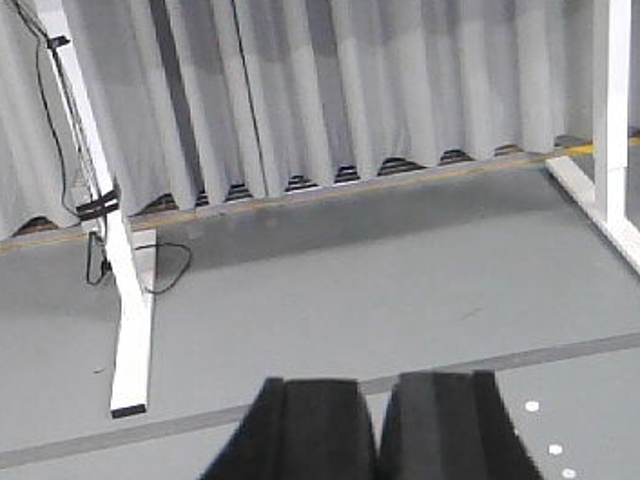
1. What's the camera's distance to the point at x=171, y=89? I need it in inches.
~82.8 in.
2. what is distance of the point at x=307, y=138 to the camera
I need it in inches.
~86.6 in.
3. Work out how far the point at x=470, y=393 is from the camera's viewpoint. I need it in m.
~0.119 m.
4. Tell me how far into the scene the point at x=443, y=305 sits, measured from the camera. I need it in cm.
~177.2 cm.
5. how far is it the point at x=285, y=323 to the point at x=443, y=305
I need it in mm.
~316 mm.
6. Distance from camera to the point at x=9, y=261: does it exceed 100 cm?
Yes.
